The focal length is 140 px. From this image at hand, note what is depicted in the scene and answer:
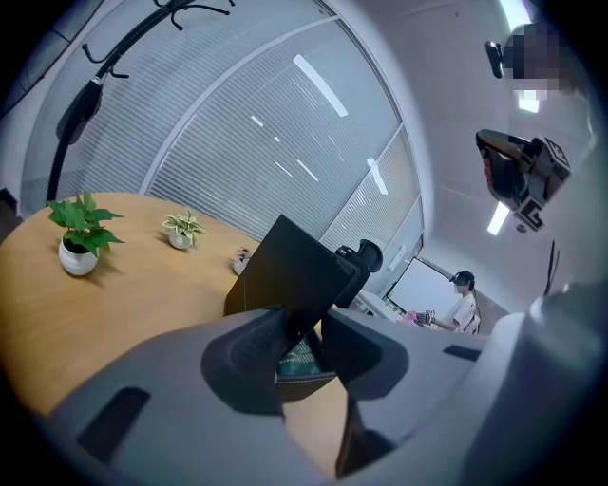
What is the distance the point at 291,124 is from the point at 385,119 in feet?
2.895

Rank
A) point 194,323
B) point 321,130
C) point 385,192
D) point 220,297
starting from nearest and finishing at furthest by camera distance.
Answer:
point 194,323 → point 220,297 → point 321,130 → point 385,192

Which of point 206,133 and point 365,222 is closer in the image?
point 206,133

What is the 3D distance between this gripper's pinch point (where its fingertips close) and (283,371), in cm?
9.4

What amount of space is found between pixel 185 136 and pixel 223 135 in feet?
0.592

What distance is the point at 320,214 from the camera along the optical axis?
3.233ft

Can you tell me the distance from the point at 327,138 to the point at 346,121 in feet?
0.687

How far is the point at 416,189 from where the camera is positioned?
1533 mm

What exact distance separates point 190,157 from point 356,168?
1041mm

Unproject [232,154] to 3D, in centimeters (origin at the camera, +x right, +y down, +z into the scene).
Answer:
(-34.0, -42.3, 58.5)

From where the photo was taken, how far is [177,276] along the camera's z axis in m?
0.216

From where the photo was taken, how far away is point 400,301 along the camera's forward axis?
2.061 meters

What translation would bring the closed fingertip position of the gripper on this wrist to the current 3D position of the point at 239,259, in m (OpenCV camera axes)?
(-0.173, -0.005, 0.246)

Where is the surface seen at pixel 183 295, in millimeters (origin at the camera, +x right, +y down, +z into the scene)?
(-204, 94, 195)

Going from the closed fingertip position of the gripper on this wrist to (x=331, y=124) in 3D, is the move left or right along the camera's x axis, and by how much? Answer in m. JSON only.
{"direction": "right", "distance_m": 0.168}

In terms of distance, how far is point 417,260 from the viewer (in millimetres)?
2102

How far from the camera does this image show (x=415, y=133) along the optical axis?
1.119m

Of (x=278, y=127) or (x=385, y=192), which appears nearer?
(x=278, y=127)

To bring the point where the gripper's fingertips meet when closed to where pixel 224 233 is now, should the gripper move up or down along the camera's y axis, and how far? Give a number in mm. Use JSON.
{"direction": "up", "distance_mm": 90}

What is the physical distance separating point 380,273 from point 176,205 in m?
2.352

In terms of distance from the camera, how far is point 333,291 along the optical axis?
0.294ft

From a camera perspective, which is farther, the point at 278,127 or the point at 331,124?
the point at 331,124

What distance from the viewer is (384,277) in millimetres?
2133

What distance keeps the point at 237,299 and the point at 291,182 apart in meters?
0.745

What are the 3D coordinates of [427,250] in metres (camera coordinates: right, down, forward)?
(3.070, 0.214, 2.830)

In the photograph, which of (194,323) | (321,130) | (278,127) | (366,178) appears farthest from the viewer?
(366,178)

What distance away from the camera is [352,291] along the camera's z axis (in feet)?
2.381
